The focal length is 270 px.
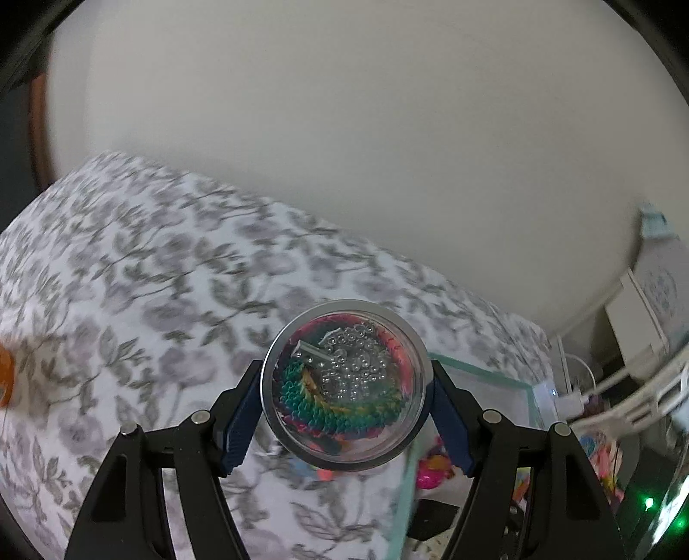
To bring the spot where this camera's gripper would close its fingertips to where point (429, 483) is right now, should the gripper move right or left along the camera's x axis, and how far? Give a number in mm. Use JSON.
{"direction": "right", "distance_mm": 91}

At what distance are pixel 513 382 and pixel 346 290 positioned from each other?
309 mm

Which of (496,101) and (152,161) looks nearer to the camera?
(496,101)

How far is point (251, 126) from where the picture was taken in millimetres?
386

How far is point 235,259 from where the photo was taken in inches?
14.12

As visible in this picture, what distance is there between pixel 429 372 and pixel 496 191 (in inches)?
16.13

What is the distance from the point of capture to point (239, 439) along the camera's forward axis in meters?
0.073

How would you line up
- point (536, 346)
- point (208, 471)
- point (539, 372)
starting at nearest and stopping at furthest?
point (208, 471)
point (539, 372)
point (536, 346)

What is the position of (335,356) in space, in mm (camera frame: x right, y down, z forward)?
(-3, 24, 103)

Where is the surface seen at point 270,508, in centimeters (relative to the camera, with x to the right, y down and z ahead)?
(-7.1, 20.8, 18.9)

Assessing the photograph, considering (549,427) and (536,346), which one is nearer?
(549,427)

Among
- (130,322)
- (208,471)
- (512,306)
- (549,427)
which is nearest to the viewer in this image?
(208,471)

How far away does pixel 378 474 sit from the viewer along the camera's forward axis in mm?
243

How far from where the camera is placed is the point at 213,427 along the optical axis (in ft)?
0.221

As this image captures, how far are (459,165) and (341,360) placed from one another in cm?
40.1

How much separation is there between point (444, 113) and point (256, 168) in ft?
1.132

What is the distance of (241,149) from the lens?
1.375ft

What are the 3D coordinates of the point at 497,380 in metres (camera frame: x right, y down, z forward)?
(0.241, 0.132, 0.350)

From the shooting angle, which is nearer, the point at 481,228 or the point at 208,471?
the point at 208,471

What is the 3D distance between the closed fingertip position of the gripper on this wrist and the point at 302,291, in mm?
242

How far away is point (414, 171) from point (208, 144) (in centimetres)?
40.3

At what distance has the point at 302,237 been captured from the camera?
42.7 centimetres

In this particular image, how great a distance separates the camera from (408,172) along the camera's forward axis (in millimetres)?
396

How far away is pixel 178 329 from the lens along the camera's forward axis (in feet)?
0.885

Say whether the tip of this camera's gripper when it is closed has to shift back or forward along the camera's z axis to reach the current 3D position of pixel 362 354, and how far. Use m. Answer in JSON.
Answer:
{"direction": "back", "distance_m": 0.028}

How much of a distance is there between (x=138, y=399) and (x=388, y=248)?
18.40 inches

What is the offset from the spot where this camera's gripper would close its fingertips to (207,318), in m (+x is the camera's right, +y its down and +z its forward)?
(-0.165, -0.007, 0.162)
